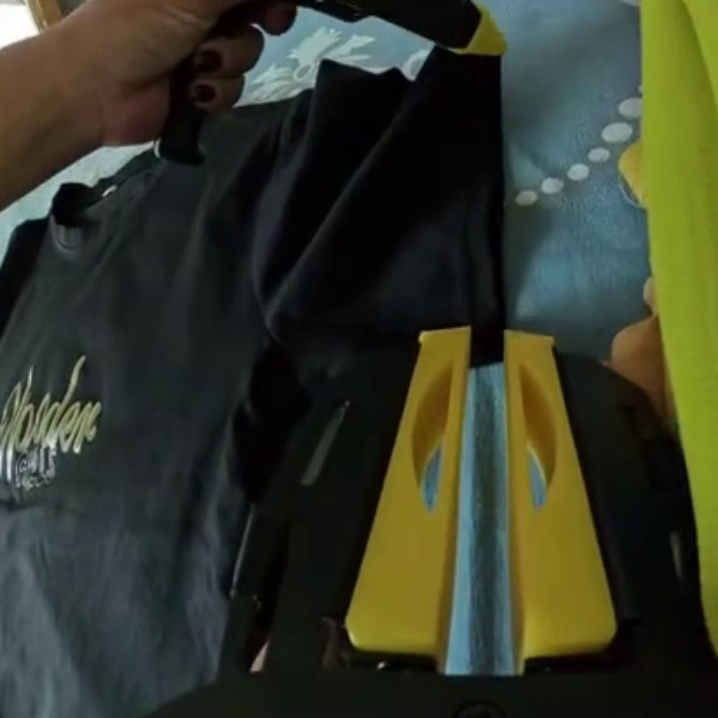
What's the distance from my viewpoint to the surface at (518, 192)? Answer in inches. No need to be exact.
10

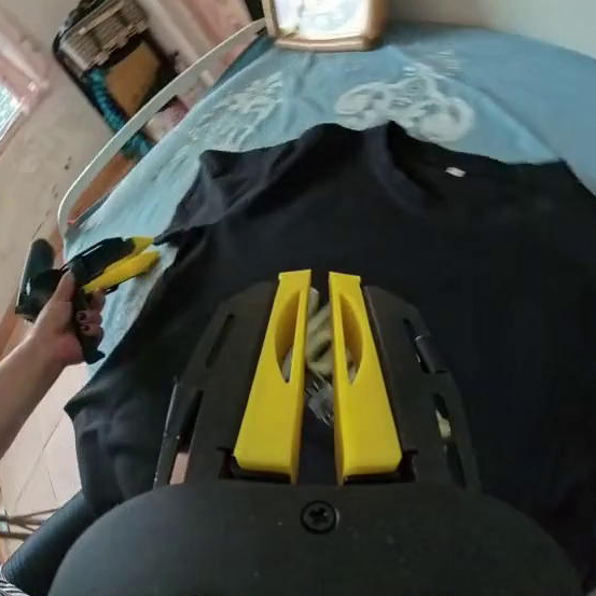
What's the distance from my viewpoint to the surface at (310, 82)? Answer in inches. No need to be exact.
24

